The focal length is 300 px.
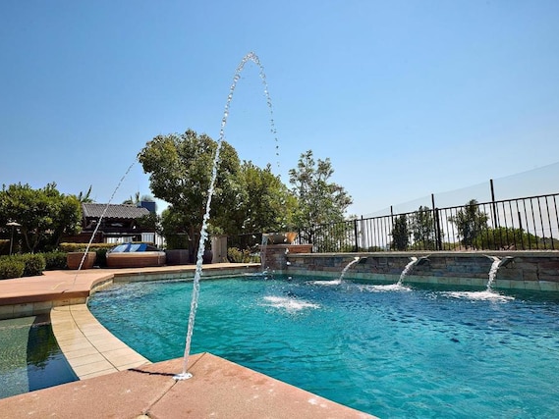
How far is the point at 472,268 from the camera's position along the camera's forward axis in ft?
23.7

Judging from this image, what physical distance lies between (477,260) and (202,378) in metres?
7.34

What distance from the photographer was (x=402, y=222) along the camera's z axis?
38.7 ft

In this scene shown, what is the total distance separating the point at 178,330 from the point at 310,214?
2119 centimetres

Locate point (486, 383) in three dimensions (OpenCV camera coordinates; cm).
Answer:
(163, 137, 238)

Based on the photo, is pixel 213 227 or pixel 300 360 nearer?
pixel 300 360

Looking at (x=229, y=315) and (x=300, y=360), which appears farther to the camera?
(x=229, y=315)

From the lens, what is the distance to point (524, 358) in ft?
9.34

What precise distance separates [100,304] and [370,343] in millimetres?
5788

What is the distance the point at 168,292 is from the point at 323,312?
4.89 meters

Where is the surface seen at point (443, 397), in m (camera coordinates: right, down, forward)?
(1.19, 1.36, 2.19)

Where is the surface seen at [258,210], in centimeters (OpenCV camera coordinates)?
(-141, 6, 2081)

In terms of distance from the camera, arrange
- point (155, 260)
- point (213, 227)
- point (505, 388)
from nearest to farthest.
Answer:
point (505, 388) → point (155, 260) → point (213, 227)

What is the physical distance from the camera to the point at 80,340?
10.8 ft

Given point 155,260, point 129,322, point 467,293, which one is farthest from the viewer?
point 155,260

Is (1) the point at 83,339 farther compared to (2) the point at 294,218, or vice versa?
(2) the point at 294,218

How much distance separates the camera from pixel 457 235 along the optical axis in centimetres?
1075

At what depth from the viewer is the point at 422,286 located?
774cm

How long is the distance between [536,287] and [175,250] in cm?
1416

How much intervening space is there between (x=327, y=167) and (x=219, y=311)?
71.1 feet

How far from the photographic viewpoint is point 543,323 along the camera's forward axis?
3.96m

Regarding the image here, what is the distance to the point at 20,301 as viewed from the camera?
524cm

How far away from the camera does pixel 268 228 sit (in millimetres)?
20710
